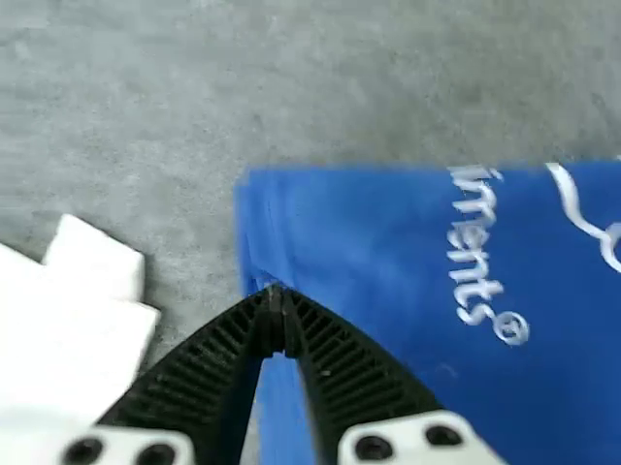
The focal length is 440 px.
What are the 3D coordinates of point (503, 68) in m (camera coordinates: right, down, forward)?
(0.080, -0.063, 0.174)

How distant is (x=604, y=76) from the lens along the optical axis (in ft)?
0.564

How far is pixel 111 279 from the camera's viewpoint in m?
0.182

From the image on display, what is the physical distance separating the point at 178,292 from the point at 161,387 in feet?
0.334

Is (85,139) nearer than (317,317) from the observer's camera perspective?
No

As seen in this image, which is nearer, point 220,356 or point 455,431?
point 455,431

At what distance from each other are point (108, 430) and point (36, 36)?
17.9 cm

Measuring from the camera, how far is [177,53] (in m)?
0.183

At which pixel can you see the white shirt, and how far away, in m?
(73, 320), 0.181 m

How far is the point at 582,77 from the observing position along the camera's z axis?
0.566ft

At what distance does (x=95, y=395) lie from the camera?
181mm

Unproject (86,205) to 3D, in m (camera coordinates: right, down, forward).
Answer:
(-0.090, -0.009, 0.189)

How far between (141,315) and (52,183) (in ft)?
0.226

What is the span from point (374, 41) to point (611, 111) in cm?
9.7

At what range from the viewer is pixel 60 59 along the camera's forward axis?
0.186m

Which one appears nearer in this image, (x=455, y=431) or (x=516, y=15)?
(x=455, y=431)

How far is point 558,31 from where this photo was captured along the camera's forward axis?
172 mm

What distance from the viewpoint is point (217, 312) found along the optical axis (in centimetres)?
18.8
